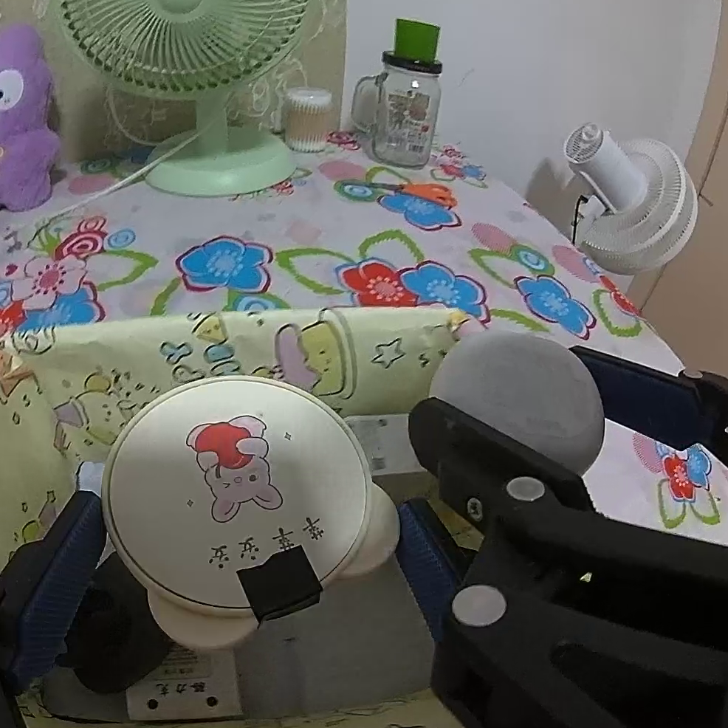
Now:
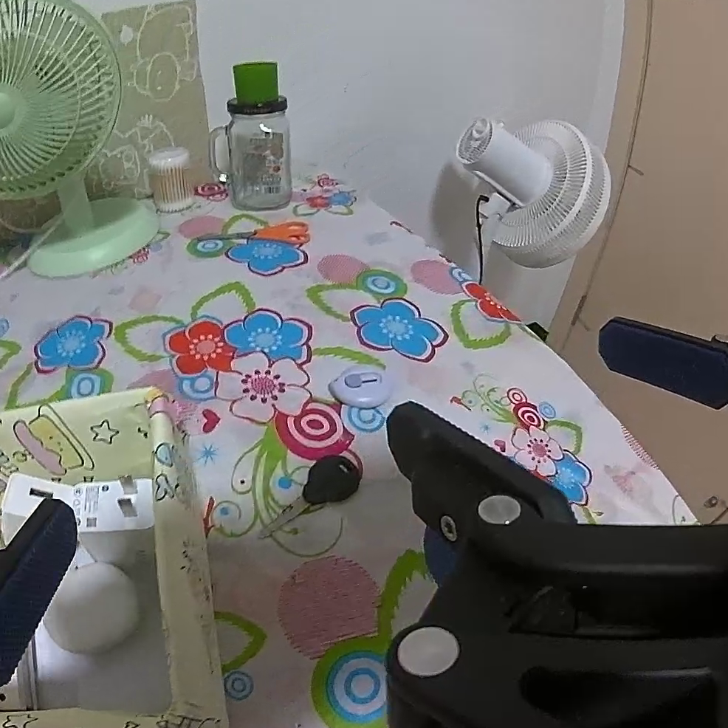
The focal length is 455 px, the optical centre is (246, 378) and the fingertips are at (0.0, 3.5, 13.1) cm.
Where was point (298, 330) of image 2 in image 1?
[472, 288]
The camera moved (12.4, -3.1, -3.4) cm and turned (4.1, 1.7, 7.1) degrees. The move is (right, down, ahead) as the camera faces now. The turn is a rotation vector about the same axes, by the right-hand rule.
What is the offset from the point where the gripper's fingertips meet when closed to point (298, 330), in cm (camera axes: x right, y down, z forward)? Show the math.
Same point in image 1: (472, 288)
Lens distortion: too large to triangulate
Depth ≈ 38.4 cm
Right of the camera = (x − centre x) × depth / focal length = (298 − 246) × 38.4 / 455 = 4.4 cm
Down from the camera = (y − centre y) × depth / focal length = (330 − 378) × 38.4 / 455 = -4.1 cm
Offset = (right, down, depth) − fingertips = (4.4, -4.1, 38.4) − (0.0, 3.5, 13.1) = (4.4, -7.6, 25.3) cm
Between the fingers? no
